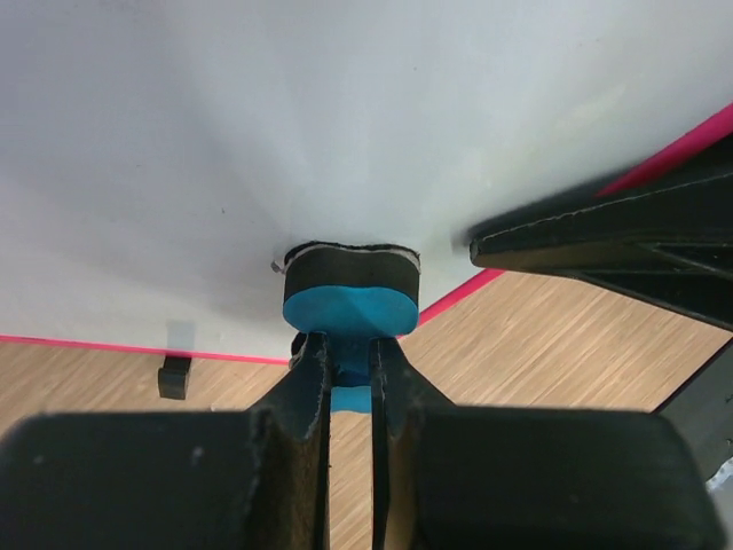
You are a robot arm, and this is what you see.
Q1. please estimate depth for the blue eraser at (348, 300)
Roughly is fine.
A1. approx. 0.12 m

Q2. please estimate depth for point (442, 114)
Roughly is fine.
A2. approx. 0.08 m

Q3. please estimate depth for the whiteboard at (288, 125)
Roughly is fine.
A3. approx. 0.08 m

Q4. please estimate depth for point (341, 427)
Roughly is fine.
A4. approx. 0.29 m

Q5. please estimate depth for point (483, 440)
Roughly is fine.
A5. approx. 0.03 m

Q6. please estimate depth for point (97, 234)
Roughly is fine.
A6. approx. 0.12 m

